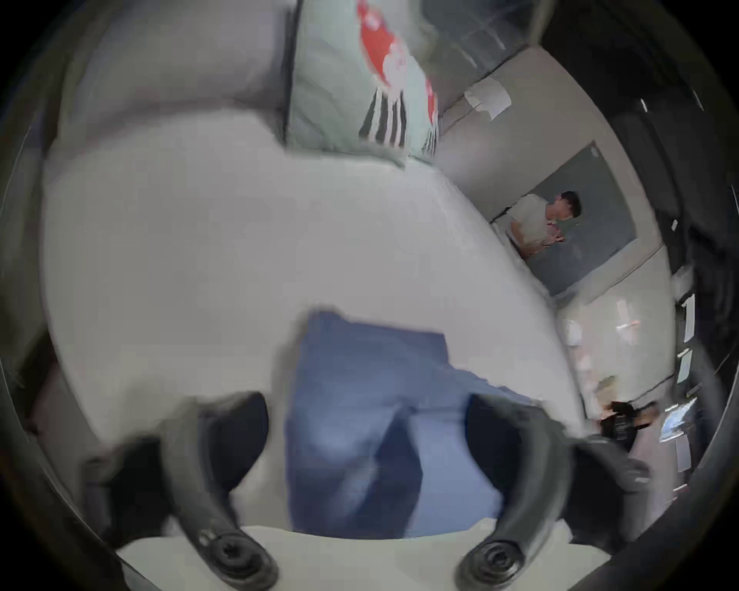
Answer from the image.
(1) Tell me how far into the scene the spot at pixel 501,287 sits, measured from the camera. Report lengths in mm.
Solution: The camera is 595 mm from the spot at pixel 501,287.
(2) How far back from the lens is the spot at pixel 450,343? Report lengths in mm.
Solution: 283 mm.
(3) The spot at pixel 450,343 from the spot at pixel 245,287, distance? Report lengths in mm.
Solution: Roughly 255 mm.
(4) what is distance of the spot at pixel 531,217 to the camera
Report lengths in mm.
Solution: Roughly 1270 mm from the viewpoint.
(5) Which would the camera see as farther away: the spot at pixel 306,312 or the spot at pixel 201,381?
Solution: The spot at pixel 306,312 is more distant.
